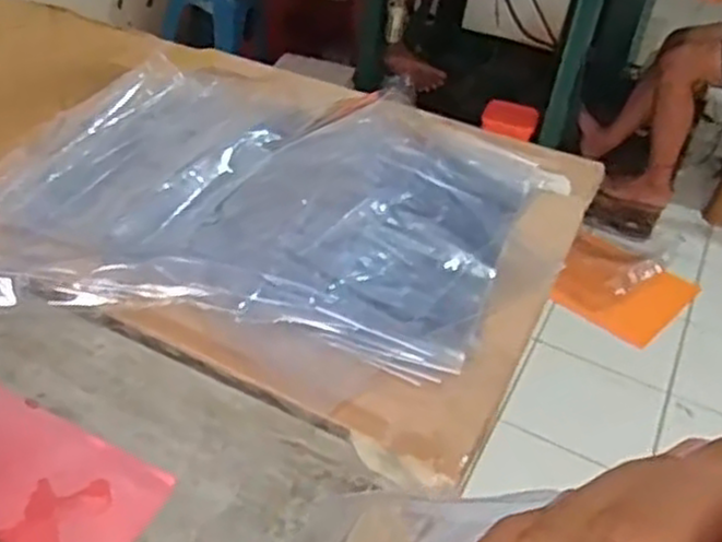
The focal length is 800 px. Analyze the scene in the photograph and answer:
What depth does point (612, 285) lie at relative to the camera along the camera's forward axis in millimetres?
2203

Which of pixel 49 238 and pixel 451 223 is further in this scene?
pixel 451 223

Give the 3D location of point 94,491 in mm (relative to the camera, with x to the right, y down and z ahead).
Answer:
(-147, 121, 437)

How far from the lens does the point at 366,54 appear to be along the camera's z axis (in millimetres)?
2651

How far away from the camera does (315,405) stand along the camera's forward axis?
51.2cm

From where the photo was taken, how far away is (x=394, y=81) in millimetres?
2720

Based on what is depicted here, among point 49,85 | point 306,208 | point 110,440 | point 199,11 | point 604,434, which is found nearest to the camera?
point 110,440

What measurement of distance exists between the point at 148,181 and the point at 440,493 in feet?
1.169

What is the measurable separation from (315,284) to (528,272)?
0.183 m

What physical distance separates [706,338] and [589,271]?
1.053ft

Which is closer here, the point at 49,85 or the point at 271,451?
the point at 271,451

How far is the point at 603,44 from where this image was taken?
8.898 feet

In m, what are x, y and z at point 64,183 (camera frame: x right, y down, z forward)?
(-0.248, -0.073, 0.646)

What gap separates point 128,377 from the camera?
0.512 m

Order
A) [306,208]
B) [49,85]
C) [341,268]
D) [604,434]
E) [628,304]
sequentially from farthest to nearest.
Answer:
[628,304] → [604,434] → [49,85] → [306,208] → [341,268]

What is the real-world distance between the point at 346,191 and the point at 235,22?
2.010 metres

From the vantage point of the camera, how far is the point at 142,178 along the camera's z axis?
670 mm

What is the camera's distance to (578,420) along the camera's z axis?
1909 mm

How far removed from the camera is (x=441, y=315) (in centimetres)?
57.3

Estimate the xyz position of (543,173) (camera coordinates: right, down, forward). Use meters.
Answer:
(0.171, -0.094, 0.791)

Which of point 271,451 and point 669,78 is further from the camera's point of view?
point 669,78

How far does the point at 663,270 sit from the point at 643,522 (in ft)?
7.511

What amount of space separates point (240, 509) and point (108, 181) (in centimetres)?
32.9
